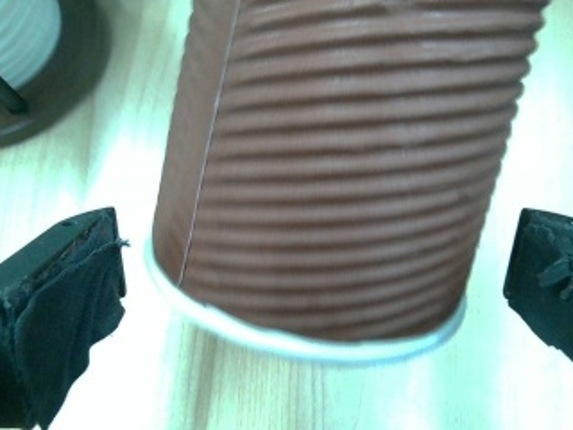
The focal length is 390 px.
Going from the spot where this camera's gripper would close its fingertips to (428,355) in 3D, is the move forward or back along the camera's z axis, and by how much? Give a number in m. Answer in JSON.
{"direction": "forward", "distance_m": 0.059}

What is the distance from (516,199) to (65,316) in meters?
0.202

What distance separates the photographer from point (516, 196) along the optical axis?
0.197 m

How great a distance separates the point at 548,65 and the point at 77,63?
241 millimetres

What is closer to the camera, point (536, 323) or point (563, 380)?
point (536, 323)

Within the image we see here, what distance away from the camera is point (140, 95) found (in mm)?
177

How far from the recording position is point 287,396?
0.526 feet

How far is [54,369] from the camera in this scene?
0.217ft

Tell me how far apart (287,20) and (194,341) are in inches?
5.20

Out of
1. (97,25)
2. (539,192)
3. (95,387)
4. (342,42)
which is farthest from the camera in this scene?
(539,192)

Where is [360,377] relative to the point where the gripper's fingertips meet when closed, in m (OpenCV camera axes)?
(0.026, 0.062, 0.053)

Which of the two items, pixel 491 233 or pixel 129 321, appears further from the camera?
pixel 491 233

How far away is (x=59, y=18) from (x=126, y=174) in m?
0.073

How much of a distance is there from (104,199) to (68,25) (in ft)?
0.256

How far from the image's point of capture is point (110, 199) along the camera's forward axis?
0.166m

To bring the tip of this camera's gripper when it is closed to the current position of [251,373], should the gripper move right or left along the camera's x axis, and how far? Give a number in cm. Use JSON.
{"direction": "left", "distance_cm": 2.0}

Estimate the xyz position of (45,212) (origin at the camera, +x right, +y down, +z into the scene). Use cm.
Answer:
(-10.2, -0.1, 16.0)

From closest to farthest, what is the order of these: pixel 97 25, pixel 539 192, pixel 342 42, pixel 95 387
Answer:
pixel 342 42, pixel 95 387, pixel 97 25, pixel 539 192

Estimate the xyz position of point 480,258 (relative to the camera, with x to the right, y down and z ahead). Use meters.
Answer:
(0.092, 0.021, 0.187)

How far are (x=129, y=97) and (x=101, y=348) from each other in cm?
11.0

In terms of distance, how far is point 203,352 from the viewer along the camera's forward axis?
159 mm

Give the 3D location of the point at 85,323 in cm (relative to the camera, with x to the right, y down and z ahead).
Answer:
(-4.0, 2.1, 7.5)

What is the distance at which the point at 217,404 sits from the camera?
15.5 centimetres

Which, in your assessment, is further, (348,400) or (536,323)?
(348,400)

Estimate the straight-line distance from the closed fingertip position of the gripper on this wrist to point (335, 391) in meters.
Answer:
0.085

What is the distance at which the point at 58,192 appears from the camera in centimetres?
16.3

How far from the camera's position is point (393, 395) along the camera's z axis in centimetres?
16.7
